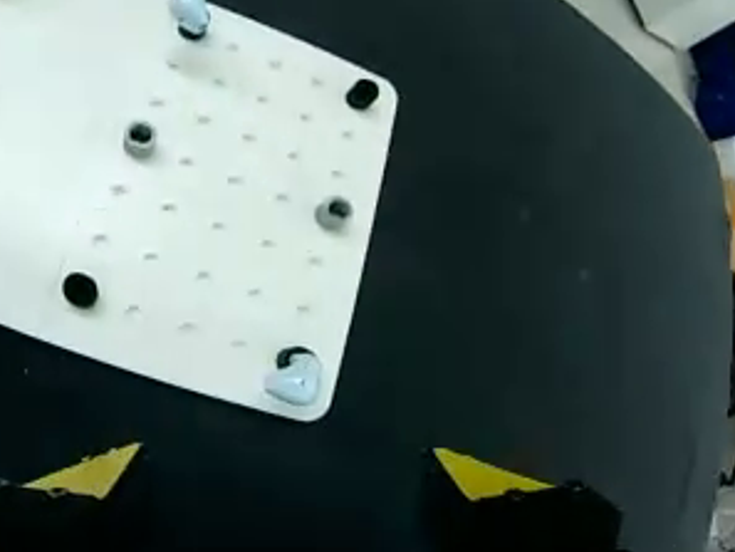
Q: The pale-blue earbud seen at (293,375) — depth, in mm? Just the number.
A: 159
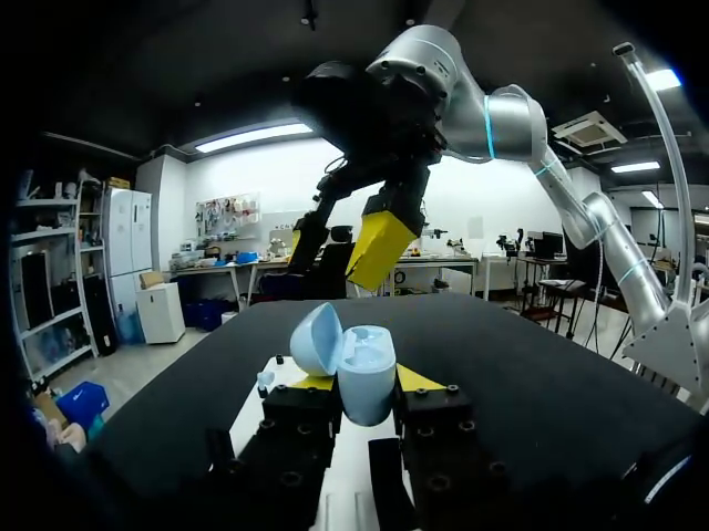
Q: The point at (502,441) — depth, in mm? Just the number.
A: 148
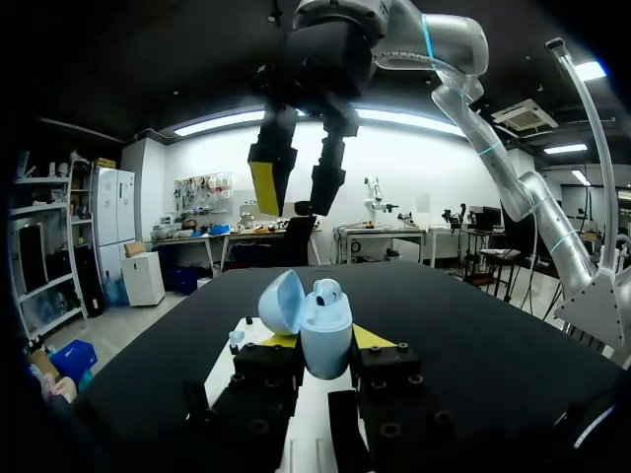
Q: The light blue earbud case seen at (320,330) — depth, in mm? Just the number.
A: 87
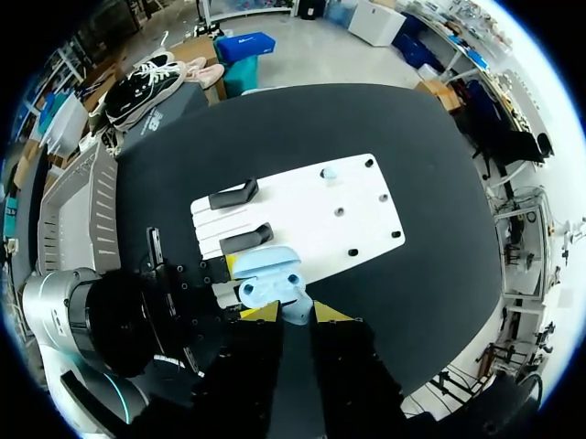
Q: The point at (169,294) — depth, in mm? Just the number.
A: 122
